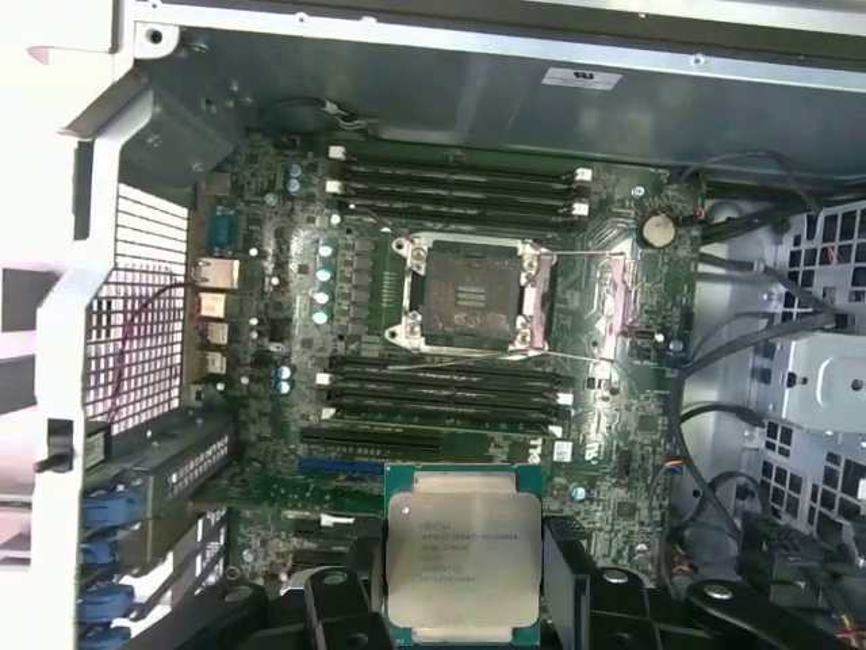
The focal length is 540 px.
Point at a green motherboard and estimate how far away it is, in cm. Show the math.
Pixel: (435, 304)
Edge pixels: (207, 357), (666, 378)
Size in pixels = √((666 - 207)² + (378 - 357)²) = 459 px
Real size ≈ 29.3 cm
Distance from the camera = focal length · real size / size in pixels = 540 · 29.3 / 459 = 34.5 cm
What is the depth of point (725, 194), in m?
0.356
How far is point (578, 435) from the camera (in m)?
0.351
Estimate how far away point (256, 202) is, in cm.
33.7
